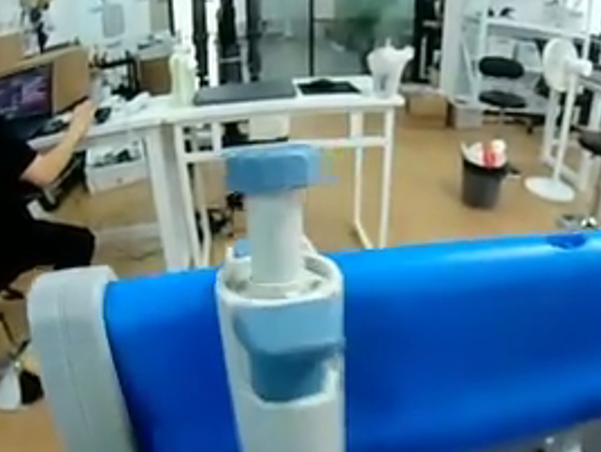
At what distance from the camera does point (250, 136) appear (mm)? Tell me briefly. Looking through the camera, point (250, 136) is about 2983 millimeters away.
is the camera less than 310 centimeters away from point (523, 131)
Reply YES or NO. NO
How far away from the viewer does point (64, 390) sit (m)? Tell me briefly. Along the camera's viewing axis, point (64, 390) is 0.107 meters out.
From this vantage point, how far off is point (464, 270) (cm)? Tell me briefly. In camera coordinates, point (464, 270) has a depth of 12.2 centimeters.
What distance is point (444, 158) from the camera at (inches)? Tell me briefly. Relative to the camera, point (444, 158) sits at a depth of 125.4 inches.
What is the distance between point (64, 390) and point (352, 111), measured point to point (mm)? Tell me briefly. A string stretched from point (64, 390) to point (352, 111) would measure 1507 millimeters.
